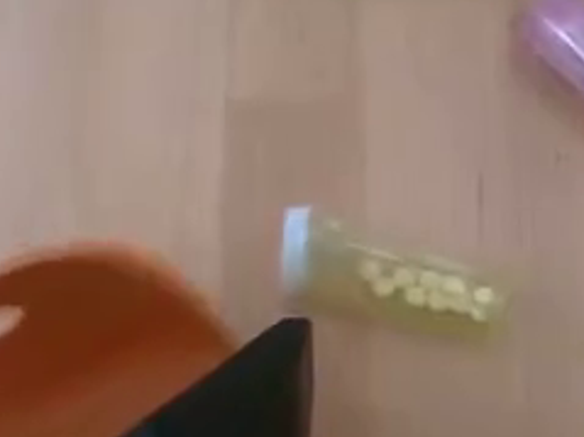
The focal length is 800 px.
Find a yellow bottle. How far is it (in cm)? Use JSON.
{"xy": [394, 277], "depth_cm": 23.7}
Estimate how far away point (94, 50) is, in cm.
26.4
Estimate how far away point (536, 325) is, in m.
0.230
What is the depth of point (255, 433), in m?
0.078
